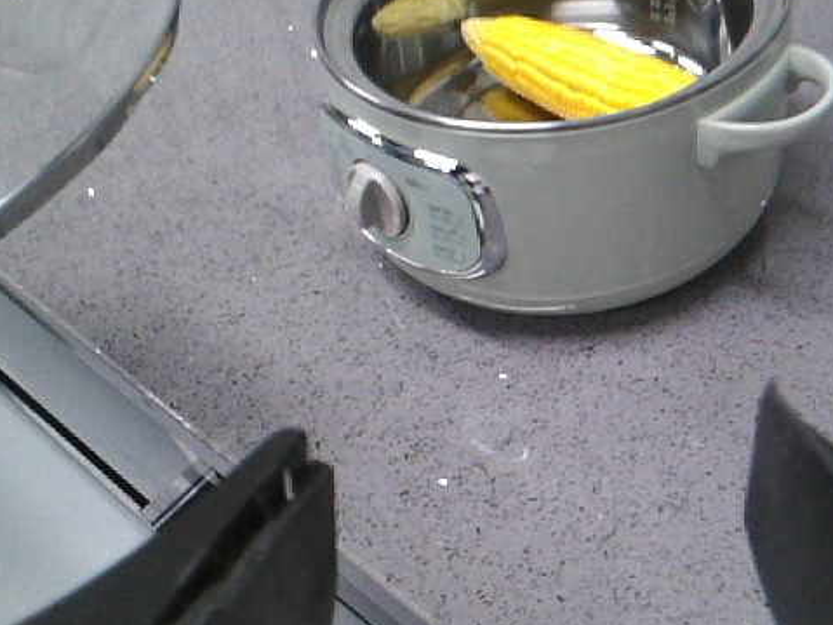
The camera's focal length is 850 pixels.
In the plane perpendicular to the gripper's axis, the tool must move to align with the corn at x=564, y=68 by 1.9 cm right and 0.0 cm up.
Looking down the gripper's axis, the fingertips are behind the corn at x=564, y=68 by 36.8 cm.
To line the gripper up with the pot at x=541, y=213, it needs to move 0.5 cm right.
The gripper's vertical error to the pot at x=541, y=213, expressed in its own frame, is 4.6 cm down.
